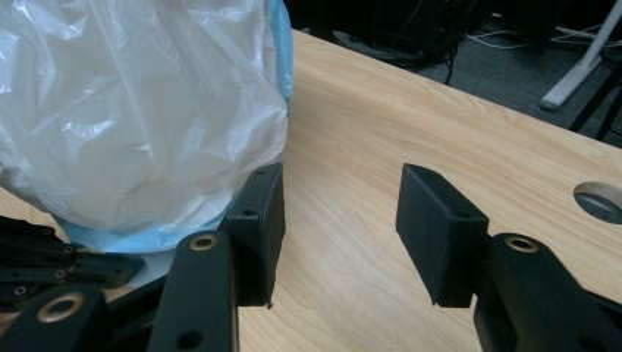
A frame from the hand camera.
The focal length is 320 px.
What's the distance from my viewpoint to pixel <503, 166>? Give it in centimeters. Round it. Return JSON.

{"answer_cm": 33}

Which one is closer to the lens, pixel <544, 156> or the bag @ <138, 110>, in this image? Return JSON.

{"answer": "bag @ <138, 110>"}

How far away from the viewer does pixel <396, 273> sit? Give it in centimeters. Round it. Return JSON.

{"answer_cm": 27}

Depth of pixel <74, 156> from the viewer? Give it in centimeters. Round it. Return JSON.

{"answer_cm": 15}

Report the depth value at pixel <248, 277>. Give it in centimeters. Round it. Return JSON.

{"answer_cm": 8}

